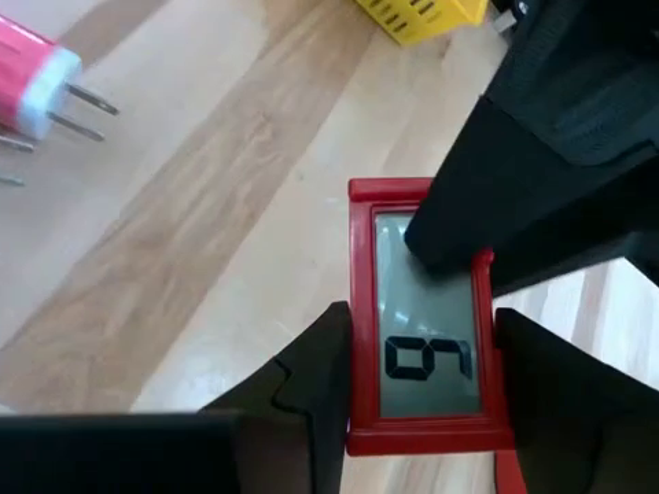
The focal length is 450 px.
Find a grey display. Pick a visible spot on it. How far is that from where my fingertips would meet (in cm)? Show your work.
Where the fingertips would meet: at (427, 325), depth ≈ 10.9 cm
Grey display: at (430, 389), depth ≈ 9.1 cm
Forward = object depth - fingertip depth = 9.1 - 10.9 = -1.8 cm
Right of the fingertips ≈ -0.1 cm
Down from the fingertips ≈ 1.0 cm
Straight-line distance = √(forward² + right² + down²) = √((-1.8)² + (-0.1)² + 1.0²) = 2.1 cm
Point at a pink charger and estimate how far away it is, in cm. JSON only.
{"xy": [8, 67], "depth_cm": 13.7}
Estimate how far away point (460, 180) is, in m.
0.10
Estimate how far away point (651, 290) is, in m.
0.48
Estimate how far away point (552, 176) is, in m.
0.09
